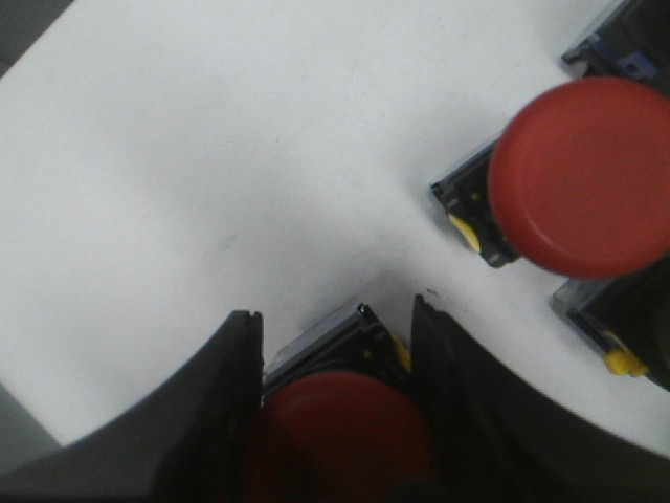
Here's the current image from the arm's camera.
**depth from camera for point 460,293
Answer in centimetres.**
Approximately 17.5cm

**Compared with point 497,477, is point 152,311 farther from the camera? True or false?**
True

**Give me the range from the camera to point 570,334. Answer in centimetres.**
Approximately 17.4cm

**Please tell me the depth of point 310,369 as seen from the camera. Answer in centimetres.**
Approximately 12.4cm

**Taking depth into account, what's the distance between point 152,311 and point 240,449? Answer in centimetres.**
Approximately 10.2cm

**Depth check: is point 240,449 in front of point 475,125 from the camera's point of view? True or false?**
True

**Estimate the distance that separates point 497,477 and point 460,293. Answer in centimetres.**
Approximately 11.4cm

